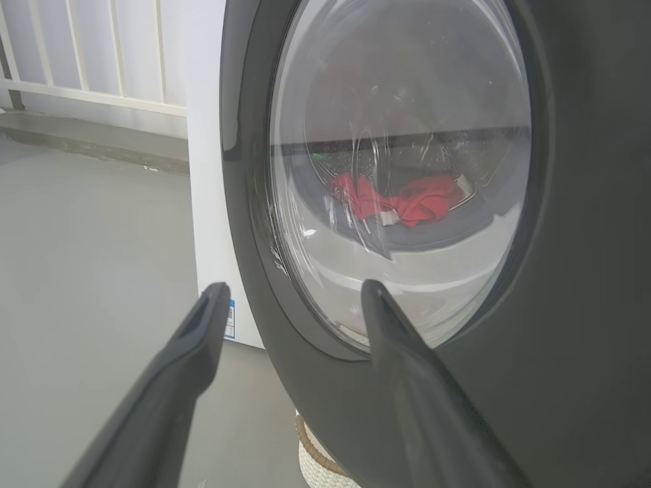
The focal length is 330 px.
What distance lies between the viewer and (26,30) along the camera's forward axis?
3.678ft

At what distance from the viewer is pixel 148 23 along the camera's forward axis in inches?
43.31

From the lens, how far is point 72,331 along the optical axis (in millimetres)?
589

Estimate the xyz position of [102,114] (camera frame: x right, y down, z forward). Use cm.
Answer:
(-93.1, -54.7, 131.6)

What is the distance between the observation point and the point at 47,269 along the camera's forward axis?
2.274 feet

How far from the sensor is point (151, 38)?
112.3 cm

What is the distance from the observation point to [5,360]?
0.505 metres

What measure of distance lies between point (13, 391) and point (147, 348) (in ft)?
0.704

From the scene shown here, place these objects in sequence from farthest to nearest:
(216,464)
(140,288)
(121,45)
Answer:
(121,45) → (140,288) → (216,464)

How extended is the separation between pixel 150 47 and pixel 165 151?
36.0 cm

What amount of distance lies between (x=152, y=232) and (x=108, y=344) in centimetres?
39.5

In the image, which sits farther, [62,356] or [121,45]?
[121,45]

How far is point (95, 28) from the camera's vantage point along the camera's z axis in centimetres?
111.7

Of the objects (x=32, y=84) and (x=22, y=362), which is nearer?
(x=22, y=362)

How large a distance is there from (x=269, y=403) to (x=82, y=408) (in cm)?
30.9

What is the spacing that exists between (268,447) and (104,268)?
0.561 m

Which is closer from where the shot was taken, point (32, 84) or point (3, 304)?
point (3, 304)

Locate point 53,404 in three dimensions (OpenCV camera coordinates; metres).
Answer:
(-0.436, 0.259, 0.475)

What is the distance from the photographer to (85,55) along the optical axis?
1.166 meters

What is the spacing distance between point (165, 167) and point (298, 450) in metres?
1.098

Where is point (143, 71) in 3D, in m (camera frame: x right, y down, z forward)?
(-0.671, -0.642, 1.185)

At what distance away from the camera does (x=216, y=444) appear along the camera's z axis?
1.641 ft

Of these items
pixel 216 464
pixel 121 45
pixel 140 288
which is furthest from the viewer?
pixel 121 45
